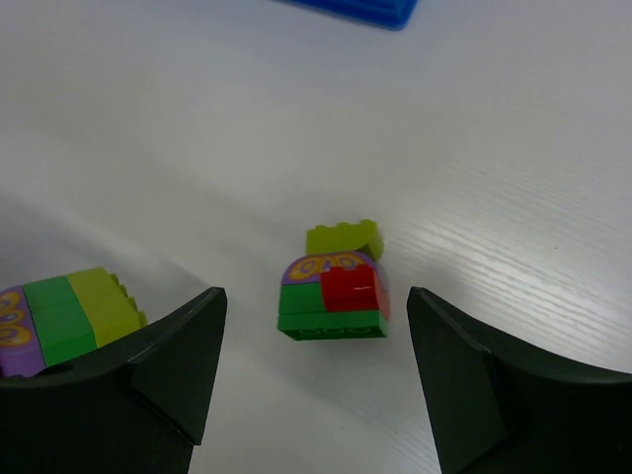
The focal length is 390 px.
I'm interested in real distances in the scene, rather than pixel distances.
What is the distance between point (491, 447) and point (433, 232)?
0.646 ft

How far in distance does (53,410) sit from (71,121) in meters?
0.40

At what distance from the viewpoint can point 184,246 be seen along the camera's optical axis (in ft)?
1.05

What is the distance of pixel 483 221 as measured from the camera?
0.26 m

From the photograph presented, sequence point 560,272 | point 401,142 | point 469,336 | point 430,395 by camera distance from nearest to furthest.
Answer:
1. point 469,336
2. point 430,395
3. point 560,272
4. point 401,142

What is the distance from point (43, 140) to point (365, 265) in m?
0.35

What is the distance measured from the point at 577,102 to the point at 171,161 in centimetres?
30.5

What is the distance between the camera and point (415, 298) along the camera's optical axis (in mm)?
141

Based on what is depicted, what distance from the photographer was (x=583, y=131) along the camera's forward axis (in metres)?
0.24

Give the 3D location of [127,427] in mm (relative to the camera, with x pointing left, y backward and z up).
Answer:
(38, -74, -36)

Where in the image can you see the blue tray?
(363, 10)

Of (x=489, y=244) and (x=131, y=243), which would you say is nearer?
(x=489, y=244)

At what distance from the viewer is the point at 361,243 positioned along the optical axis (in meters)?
0.25

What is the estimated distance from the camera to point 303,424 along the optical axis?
0.28 metres

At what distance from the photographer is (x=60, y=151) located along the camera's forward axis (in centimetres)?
36.7

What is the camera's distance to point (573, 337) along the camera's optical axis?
0.24 meters

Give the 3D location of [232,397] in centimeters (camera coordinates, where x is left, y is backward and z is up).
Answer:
(7.0, -29.8, -12.0)

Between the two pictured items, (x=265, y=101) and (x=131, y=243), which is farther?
(x=131, y=243)
